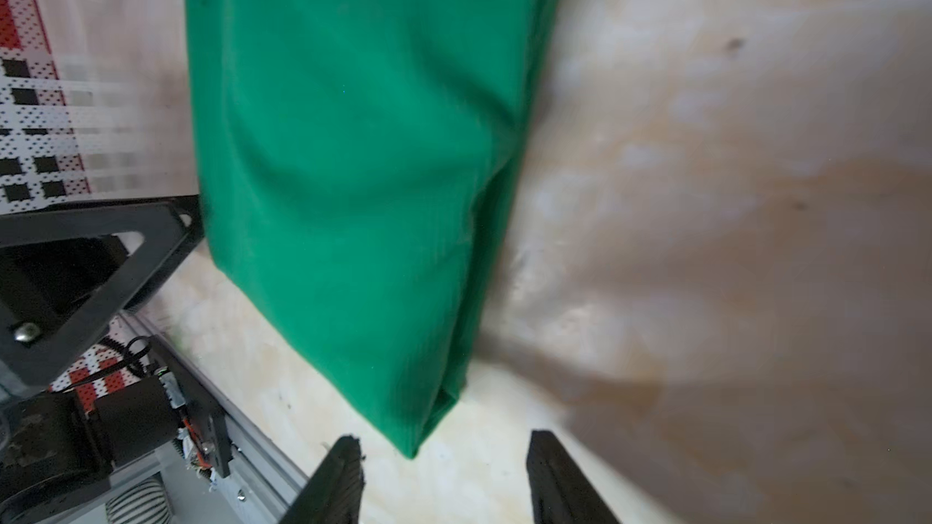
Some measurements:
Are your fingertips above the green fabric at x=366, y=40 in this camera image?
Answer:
No.
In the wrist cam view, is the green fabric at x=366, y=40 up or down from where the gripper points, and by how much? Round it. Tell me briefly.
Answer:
Moving 9 cm up aligns it.
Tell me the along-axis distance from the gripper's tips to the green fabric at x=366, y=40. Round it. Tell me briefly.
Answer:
Around 3 cm to go.
